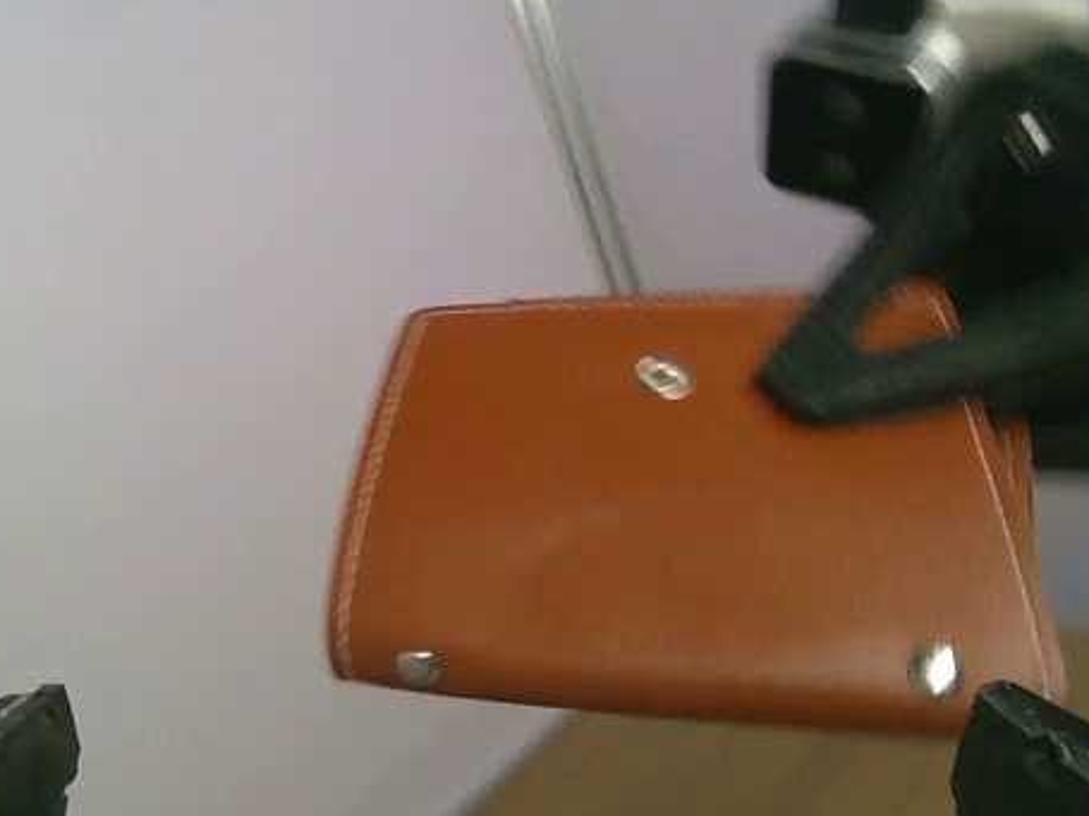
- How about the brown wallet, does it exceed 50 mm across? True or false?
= True.
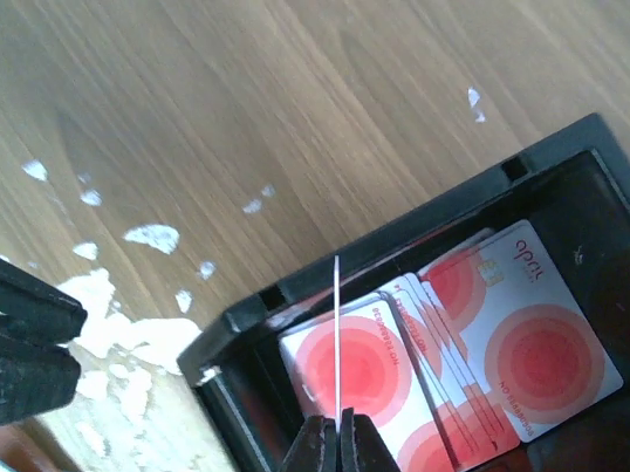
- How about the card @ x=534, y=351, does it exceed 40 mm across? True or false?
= True.
